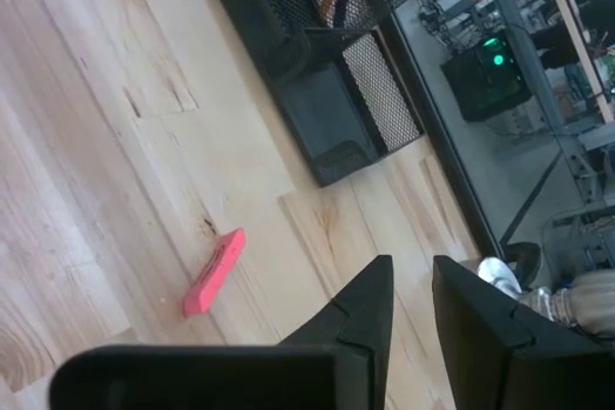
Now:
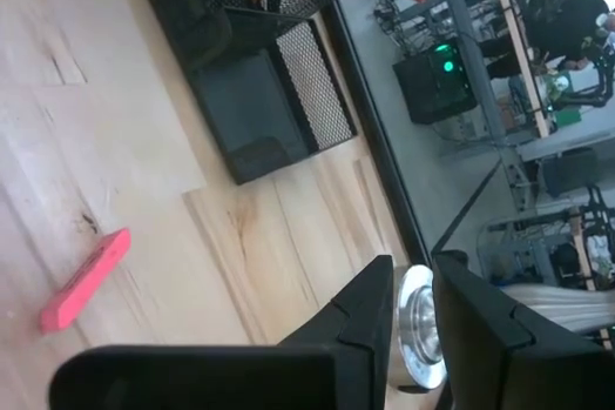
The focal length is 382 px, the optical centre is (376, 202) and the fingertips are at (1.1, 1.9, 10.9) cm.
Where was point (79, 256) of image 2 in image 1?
[205, 253]
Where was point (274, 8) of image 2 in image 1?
[339, 24]
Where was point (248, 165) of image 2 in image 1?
[328, 169]
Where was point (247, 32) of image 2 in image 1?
[319, 48]
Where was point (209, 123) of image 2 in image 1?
[293, 134]
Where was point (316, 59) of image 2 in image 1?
[381, 66]
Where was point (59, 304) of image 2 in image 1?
[197, 293]
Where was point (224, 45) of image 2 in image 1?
[305, 62]
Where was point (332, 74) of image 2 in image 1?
[397, 79]
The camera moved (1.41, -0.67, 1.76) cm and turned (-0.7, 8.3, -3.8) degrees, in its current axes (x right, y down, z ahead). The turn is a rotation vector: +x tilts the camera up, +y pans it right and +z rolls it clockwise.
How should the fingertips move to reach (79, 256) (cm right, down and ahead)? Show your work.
In image 1: (205, 253)
Lens distortion: small
With the camera's turn undone = (205, 253) rotated by (0.7, -8.3, 3.8) degrees = (131, 238)
Disparity in x = 131 - 79 = 52 px
Pixels from centre = 131 - 376 = -245 px
Depth = (focal length * move right - pixels from centre * move ahead) / disparity = (382 * 1.41 - (-245) * 1.76) / 52 = (538.62 - (-431.2)) / 52 = 969.82 / 52 = 18.7 cm
Right of the camera ~ -14.8 cm
Down from the camera ~ 2.7 cm
Offset = (right, down, depth) - fingertips = (-14.8, 2.7, 18.7) - (1.1, 1.9, 10.9) = (-15.9, 0.8, 7.8) cm
Would closing now pinch that exact spot? no
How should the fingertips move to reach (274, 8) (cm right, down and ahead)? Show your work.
In image 1: (339, 24)
Lens distortion: small, but there's too little parallax to triangulate reliably
Estimated depth ~ 29.2 cm
Right of the camera = (x - centre x) * depth / focal length = (274 - 376) * 29.2 / 382 = -7.8 cm
Down from the camera = (y - centre y) * depth / focal length = (8 - 202) * 29.2 / 382 = -14.8 cm
Offset = (right, down, depth) - fingertips = (-7.8, -14.8, 29.2) - (1.1, 1.9, 10.9) = (-8.9, -16.7, 18.3) cm
Would closing now pinch that exact spot? no
